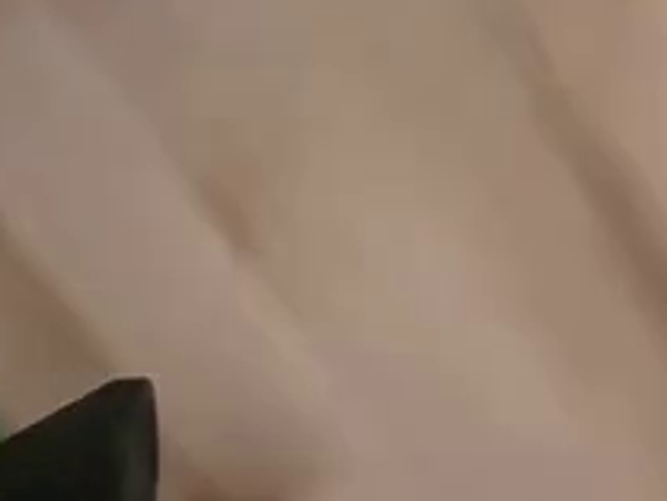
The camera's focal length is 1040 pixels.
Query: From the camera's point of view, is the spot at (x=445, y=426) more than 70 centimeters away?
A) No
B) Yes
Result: A)
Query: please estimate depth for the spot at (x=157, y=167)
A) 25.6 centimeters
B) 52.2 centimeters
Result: A)
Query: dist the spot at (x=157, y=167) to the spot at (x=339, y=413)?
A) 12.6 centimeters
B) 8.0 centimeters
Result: B)
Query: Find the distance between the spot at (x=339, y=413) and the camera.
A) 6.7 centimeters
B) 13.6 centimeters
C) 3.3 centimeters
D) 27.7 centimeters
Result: D)
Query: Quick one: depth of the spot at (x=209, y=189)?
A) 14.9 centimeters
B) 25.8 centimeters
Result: B)
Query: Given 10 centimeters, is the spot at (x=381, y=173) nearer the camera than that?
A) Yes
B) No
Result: B)
